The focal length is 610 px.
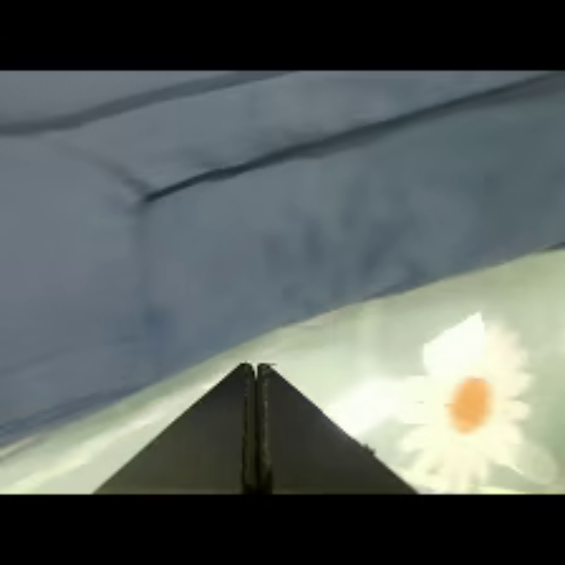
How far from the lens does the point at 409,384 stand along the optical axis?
1.245 ft

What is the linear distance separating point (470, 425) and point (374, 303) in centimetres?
12.2

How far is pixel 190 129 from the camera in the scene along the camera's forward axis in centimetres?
29.0

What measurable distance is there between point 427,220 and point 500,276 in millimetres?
79

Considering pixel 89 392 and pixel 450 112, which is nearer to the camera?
pixel 89 392

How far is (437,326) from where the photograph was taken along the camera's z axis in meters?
0.386

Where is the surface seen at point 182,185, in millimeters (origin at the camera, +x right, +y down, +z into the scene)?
(-39, -52, 292)

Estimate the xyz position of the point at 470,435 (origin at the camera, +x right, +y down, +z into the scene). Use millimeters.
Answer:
(140, 97, 411)

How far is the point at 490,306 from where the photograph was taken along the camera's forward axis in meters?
0.408

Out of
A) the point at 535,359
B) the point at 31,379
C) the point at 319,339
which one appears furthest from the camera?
the point at 535,359

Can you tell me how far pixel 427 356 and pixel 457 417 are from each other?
5.3 cm

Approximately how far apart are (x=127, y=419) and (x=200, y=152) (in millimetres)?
134

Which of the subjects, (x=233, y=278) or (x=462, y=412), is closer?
(x=233, y=278)

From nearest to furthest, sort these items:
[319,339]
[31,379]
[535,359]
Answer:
[31,379], [319,339], [535,359]

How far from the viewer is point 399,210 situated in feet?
1.181

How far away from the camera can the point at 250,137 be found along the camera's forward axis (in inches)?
12.05

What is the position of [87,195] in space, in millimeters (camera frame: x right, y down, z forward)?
(-79, -43, 270)

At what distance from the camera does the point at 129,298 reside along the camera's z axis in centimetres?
28.6

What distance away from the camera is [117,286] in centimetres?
28.2

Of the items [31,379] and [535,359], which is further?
[535,359]

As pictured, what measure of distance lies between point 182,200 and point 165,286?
0.042 meters

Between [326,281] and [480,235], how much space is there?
0.404 feet

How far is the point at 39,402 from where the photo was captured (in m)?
0.271
